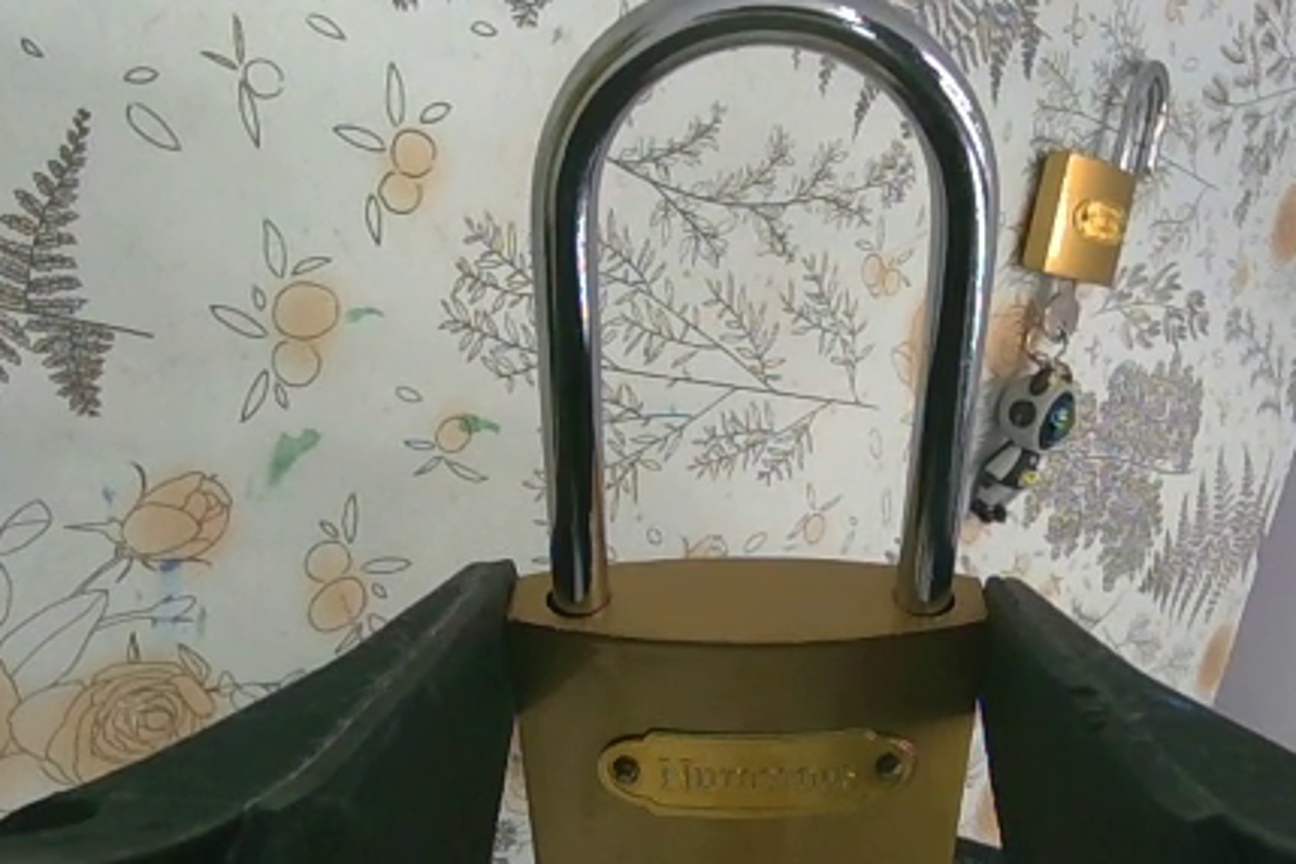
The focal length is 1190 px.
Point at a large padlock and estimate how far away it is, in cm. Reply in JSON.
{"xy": [744, 729], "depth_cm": 13.0}
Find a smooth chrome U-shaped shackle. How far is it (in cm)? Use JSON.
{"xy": [777, 10], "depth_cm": 10.6}
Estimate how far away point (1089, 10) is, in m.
0.387
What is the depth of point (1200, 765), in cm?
8.6
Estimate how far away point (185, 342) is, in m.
0.206
